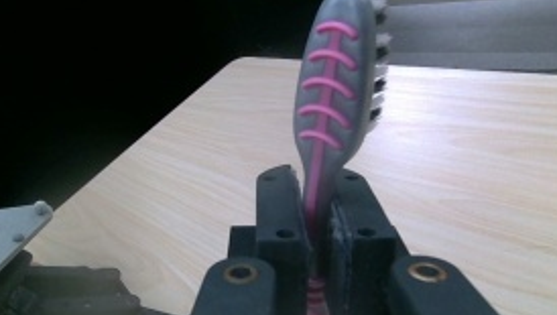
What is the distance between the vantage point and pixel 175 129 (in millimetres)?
595

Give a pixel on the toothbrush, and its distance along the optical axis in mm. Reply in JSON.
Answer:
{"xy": [336, 86], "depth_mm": 83}

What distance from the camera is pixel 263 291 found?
67 millimetres

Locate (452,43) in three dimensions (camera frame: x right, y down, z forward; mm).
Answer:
(627, -410, 1628)

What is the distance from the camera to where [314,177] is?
3.58 inches

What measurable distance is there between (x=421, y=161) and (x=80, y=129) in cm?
90.8

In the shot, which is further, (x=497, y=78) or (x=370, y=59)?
(x=497, y=78)

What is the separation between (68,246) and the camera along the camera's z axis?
0.48 meters

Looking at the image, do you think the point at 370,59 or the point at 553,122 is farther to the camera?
the point at 553,122

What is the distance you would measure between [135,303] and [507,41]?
154.7cm

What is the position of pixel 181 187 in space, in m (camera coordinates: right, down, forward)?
(-0.107, 0.034, 0.485)

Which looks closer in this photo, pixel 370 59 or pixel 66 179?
pixel 370 59

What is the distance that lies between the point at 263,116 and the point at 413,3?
1.19 metres

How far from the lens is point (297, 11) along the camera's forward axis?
4.579ft

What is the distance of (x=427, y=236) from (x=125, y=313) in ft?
0.71

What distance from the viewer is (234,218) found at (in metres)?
0.41

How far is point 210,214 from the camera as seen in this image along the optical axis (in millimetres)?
432

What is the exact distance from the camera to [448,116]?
42.0 cm
